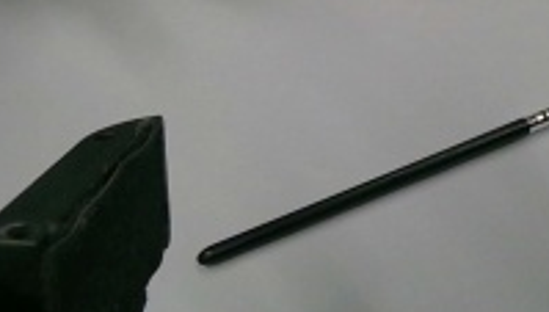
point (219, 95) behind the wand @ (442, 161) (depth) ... 42 mm.
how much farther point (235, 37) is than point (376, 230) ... 67 mm.
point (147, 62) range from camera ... 252 mm.
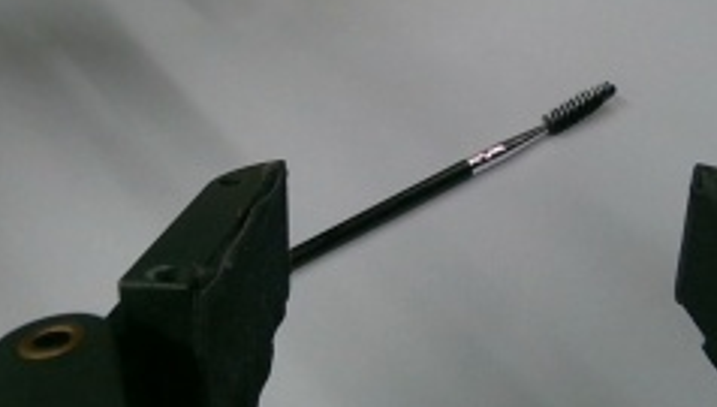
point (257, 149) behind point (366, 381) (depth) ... 53 mm.
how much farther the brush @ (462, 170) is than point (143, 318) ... 133 mm.
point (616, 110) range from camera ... 209 mm.
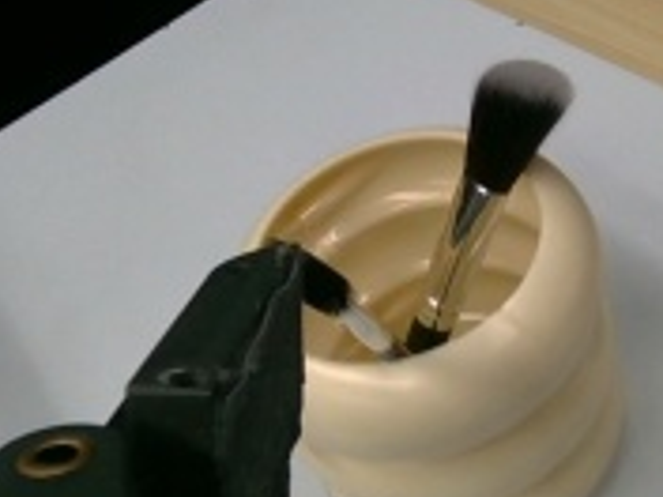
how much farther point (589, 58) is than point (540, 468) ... 169 mm.
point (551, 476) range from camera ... 225 mm.
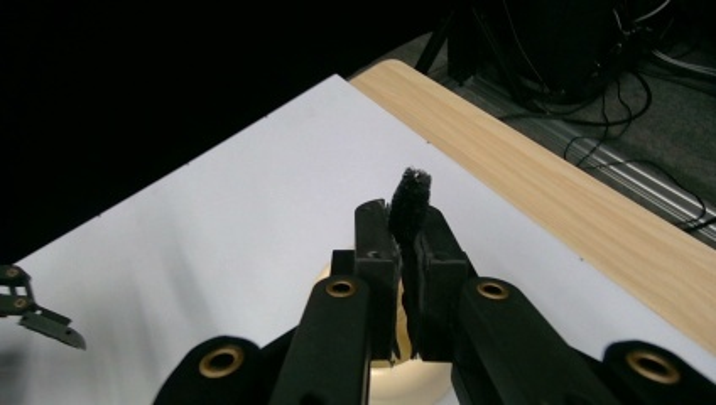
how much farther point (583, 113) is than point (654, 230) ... 947 mm.
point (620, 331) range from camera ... 276 mm.
